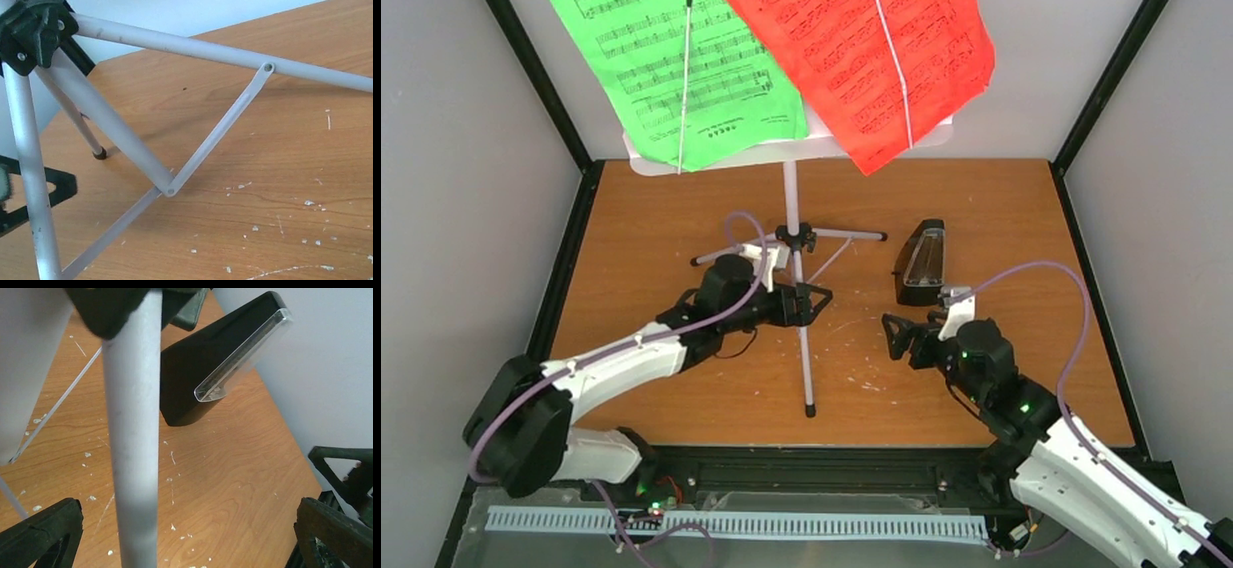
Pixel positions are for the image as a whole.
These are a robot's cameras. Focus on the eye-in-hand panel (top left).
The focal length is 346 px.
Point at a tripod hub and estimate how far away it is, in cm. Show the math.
Pixel: (29, 30)
Edge pixels: (7, 10), (49, 65)
Span in the image = √((49 - 7)² + (65 - 10)²) = 69 px
Actual span ≈ 4.2 cm
Depth = focal length · actual span / span in the image = 346 · 4.2 / 69 = 21.1 cm
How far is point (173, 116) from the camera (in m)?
0.52
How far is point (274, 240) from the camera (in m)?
0.32
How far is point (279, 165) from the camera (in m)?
0.37
